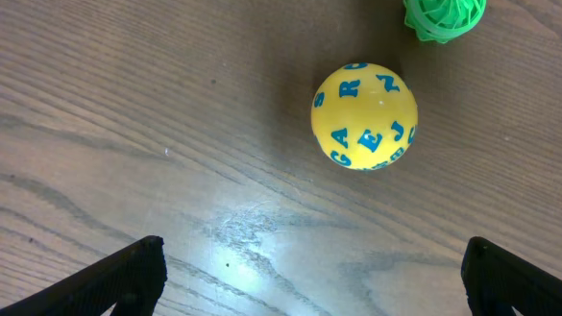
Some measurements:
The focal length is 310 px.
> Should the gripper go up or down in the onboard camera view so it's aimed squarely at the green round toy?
Looks like up.
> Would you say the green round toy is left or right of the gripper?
The answer is right.
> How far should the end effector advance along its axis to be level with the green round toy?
Around 6.0 in forward.
